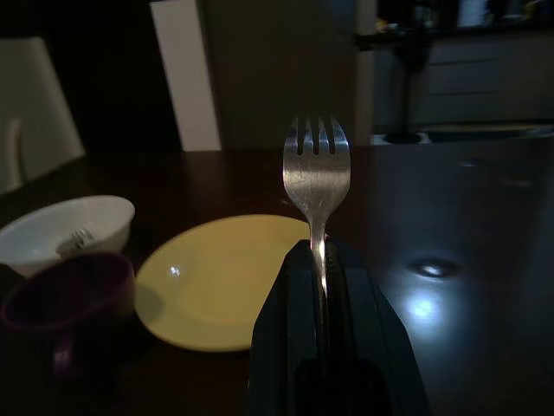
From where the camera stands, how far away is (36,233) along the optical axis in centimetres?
41.8

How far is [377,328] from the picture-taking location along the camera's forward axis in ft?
0.228

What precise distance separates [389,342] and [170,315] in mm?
253

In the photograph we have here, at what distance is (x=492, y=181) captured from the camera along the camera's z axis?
18.77 inches

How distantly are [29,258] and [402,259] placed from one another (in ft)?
1.292

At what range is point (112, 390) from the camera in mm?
237

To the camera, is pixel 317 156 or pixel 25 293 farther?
pixel 25 293

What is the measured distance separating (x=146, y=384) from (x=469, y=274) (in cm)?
27.5

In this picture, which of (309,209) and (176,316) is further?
(176,316)

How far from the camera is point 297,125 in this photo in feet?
0.480

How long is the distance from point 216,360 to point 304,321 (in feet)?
0.692

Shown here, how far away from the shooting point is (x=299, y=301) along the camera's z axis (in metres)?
0.074

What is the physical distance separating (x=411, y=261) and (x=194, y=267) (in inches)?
8.49

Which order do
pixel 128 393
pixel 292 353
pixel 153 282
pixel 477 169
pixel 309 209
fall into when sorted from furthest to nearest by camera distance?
1. pixel 477 169
2. pixel 153 282
3. pixel 128 393
4. pixel 309 209
5. pixel 292 353

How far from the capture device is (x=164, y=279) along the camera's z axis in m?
0.335

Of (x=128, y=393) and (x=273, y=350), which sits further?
(x=128, y=393)

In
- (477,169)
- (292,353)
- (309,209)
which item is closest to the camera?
(292,353)

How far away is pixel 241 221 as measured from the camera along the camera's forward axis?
42.1 cm

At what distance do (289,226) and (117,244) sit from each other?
193 mm

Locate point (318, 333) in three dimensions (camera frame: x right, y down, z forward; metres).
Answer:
(0.008, 0.025, 0.068)

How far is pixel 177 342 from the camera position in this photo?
9.95 inches

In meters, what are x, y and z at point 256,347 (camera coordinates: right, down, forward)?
(-0.004, 0.028, 0.068)

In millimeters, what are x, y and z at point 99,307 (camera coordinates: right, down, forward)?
(-127, 74, 248)
